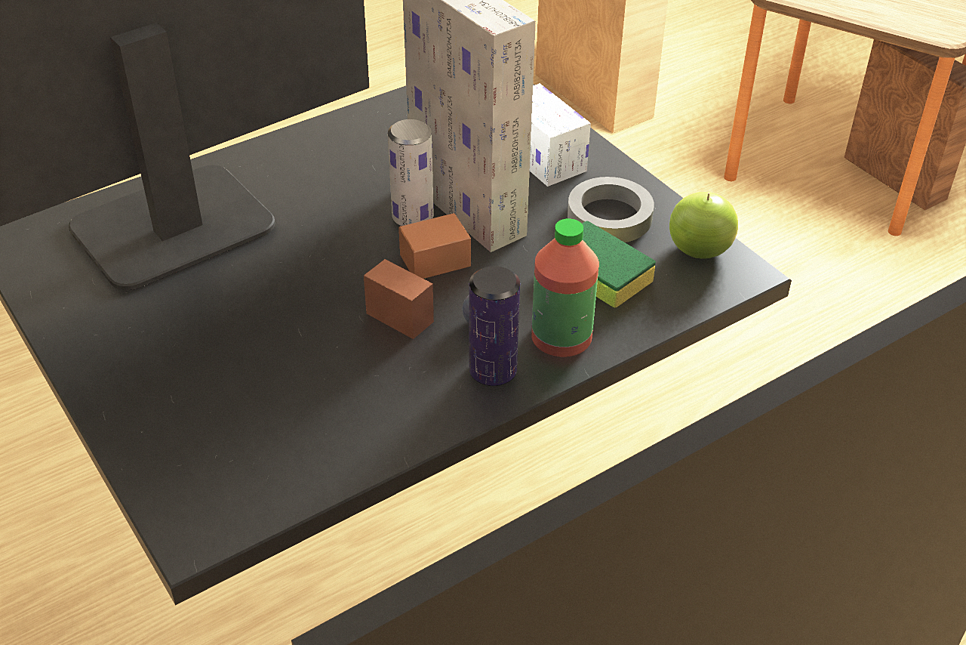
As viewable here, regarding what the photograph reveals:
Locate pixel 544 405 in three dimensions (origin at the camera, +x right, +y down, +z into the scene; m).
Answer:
(0.067, 0.091, 1.319)

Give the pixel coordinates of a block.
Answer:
(398, 298)

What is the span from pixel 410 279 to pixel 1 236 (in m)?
0.545

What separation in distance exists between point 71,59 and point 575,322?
2.033 feet

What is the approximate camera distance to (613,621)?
0.863m

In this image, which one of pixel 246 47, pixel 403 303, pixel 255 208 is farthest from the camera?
pixel 255 208

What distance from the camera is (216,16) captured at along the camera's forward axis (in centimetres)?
139.9

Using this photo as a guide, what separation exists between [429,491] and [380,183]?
67.0 cm

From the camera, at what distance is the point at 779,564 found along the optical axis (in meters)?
0.985

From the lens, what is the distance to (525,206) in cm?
149.3

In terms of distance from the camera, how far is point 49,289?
1445mm

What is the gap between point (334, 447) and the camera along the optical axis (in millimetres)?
1265

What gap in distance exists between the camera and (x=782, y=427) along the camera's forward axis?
839mm

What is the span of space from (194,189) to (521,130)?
0.410m

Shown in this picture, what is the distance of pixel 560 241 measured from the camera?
1284 millimetres

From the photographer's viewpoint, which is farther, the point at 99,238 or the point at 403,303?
the point at 99,238

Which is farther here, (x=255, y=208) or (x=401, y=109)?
(x=401, y=109)

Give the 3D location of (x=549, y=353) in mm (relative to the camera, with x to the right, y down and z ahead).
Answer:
(75, 35, 1369)
